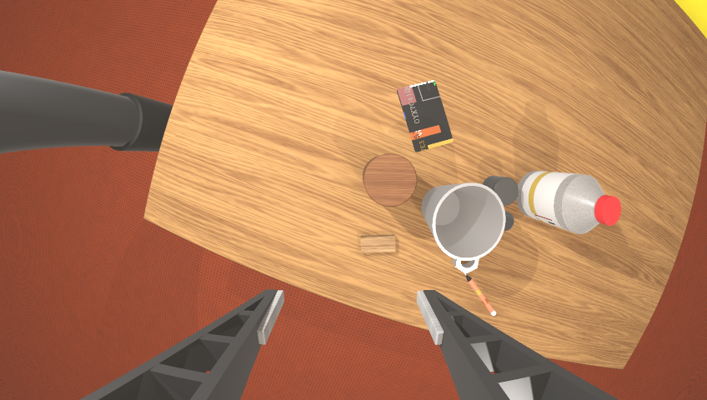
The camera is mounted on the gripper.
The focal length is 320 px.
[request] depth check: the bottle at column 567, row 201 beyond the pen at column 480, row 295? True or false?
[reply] False.
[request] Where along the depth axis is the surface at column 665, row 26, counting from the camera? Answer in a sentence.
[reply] It's roughly 35.6 cm from the lens.
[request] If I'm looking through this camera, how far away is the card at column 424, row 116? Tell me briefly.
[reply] Roughly 39.4 cm from the viewpoint.
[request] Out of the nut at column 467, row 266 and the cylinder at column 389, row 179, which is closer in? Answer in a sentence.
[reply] The cylinder is in front.
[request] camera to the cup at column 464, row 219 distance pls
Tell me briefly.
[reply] Around 38.1 cm.
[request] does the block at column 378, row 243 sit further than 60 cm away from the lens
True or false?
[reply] False.
